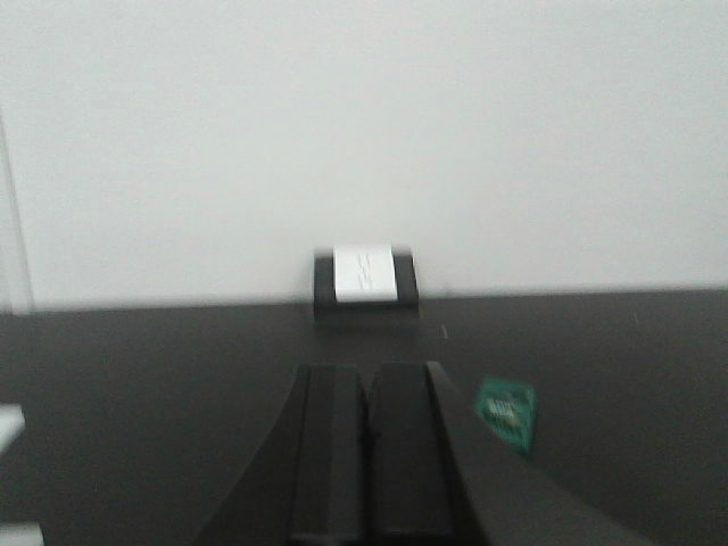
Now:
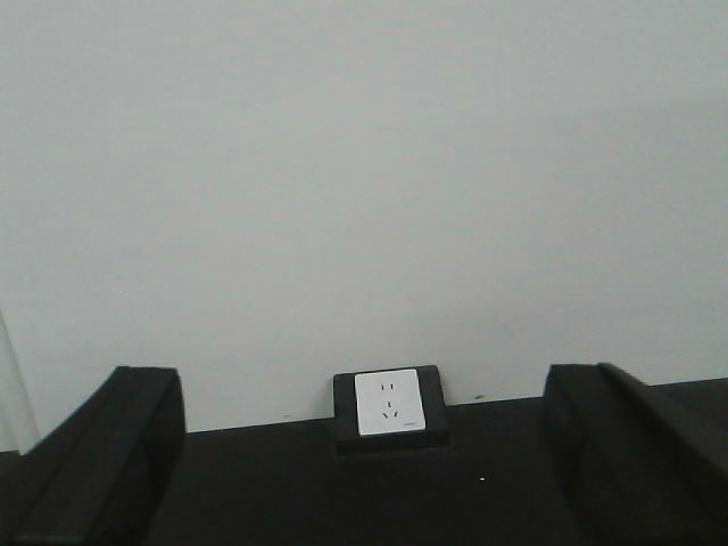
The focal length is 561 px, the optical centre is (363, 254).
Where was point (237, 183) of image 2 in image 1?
[241, 59]
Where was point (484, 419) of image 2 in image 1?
[450, 301]
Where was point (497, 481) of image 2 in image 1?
[458, 333]
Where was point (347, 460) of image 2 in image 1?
[322, 320]
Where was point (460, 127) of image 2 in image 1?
[446, 24]
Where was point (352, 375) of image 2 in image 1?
[332, 255]
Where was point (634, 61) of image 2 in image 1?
out of view
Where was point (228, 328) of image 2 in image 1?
[220, 199]
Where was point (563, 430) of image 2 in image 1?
on the gripper
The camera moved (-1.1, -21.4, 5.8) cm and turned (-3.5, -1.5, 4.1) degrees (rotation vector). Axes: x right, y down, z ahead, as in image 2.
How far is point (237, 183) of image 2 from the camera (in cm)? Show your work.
In image 1: (241, 59)
Lens distortion: small
Without the rotation = (241, 59) rotated by (3.5, 1.5, -4.1) degrees = (239, 30)
Disparity in y = 30 - 183 = -153 px
Pixels from centre = 30 - 254 = -224 px
Depth = (focal length × move down - pixels from centre × move ahead) / disparity = (561 × (-21.4) - (-224) × 5.8) / (-153) = (-12005.4 - (-1299.2)) / (-153) = -10706.2 / (-153) = 70.0 cm
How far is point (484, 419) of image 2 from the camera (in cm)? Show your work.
In image 1: (450, 301)
Lens distortion: small
Without the rotation = (450, 301) rotated by (3.5, 1.5, -4.1) degrees = (467, 260)
Disparity in y = 260 - 419 = -159 px
Pixels from centre = 260 - 254 = 6 px
Depth = (focal length × move down - pixels from centre × move ahead) / disparity = (561 × (-21.4) - 6 × 5.8) / (-159) = (-12005.4 - 34.8) / (-159) = -12040.2 / (-159) = 75.7 cm
